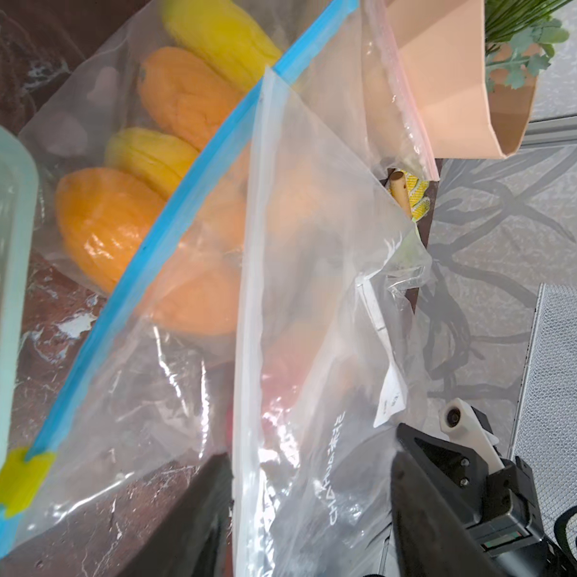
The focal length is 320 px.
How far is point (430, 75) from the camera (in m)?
0.24
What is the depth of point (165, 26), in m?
0.21
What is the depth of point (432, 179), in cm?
27.8
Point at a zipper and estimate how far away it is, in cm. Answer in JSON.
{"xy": [169, 220], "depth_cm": 11.5}
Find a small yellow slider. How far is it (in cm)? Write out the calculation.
Pixel: (19, 475)
Edges: (1, 471), (37, 490)
Span in pixels = sqrt((37 - 1)^2 + (490 - 471)^2) = 41 px
Physical span: about 1.0 cm
Distance from the camera = focal length * physical span / span in pixels = 320 * 1.0 / 41 = 7.8 cm
